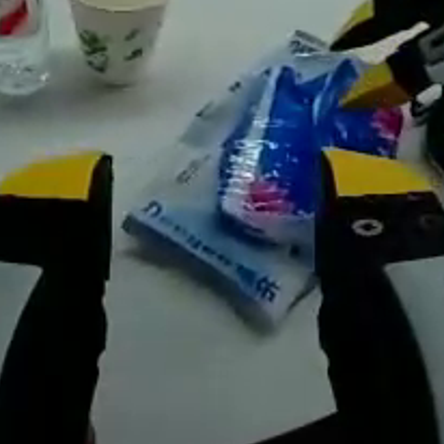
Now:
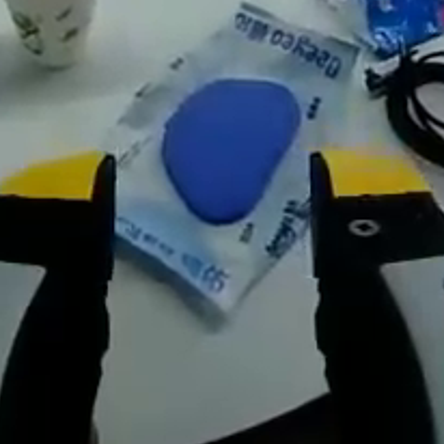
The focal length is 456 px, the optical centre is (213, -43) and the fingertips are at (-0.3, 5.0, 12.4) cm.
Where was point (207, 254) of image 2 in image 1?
[260, 266]
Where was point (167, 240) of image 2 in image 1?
[223, 252]
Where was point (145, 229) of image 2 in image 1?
[204, 241]
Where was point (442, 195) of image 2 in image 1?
out of view
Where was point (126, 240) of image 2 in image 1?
[186, 250]
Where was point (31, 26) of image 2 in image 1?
[98, 45]
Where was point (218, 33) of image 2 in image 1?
[273, 58]
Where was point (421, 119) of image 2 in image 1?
out of view
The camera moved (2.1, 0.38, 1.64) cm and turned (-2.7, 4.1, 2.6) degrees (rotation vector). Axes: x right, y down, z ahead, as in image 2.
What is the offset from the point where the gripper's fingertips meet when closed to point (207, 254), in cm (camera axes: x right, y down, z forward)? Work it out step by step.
In image 1: (260, 266)
Lens distortion: too large to triangulate
Depth ≈ 20.3 cm
Right of the camera ≈ -0.3 cm
Down from the camera ≈ 15.6 cm
From the fingertips = (right, down, depth) - fingertips = (-0.3, 15.6, 20.3) - (-0.3, 5.0, 12.4) = (0.0, 10.6, 7.9) cm
Is that point where the fingertips would close? no
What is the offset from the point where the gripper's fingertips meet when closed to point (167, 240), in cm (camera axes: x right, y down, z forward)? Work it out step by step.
In image 1: (223, 252)
Lens distortion: too large to triangulate
Depth ≈ 20.4 cm
Right of the camera ≈ -2.4 cm
Down from the camera ≈ 14.7 cm
From the fingertips = (right, down, depth) - fingertips = (-2.4, 14.7, 20.4) - (-0.3, 5.0, 12.4) = (-2.1, 9.7, 8.0) cm
Is that point where the fingertips would close? no
